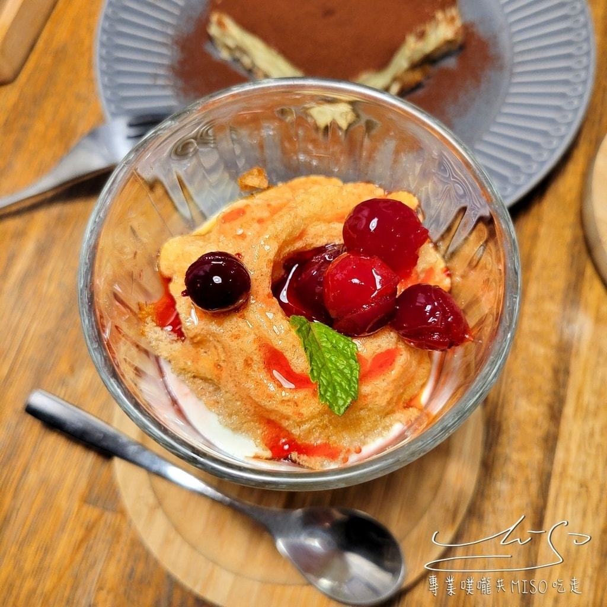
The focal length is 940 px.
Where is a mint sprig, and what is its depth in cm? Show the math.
Position in the image: (329, 363)
Endpoints: (303, 317), (349, 405)
Span in the image = sqrt((349 - 303)^2 + (405 - 317)^2) = 99 px
Actual span ≈ 2.4 cm
Depth = focal length * actual span / span in the image = 940 * 2.4 / 99 = 22.8 cm
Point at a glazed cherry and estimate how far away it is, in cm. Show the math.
Position in the image: (359, 293)
Endpoints: (357, 252), (361, 334)
Span in the image = sqrt((361 - 357)^2 + (334 - 252)^2) = 82 px
Actual span ≈ 2.0 cm
Depth = focal length * actual span / span in the image = 940 * 2.0 / 82 = 22.9 cm
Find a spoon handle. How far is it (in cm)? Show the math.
Position in the image: (115, 443)
Endpoints: (27, 399), (246, 510)
Span in the image = sqrt((246 - 27)^2 + (510 - 399)^2) = 246 px
Actual span ≈ 7.0 cm
Depth = focal length * actual span / span in the image = 940 * 7.0 / 246 = 26.7 cm
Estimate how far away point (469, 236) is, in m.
0.25
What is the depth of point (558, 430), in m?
0.28
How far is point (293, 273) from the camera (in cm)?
24.9
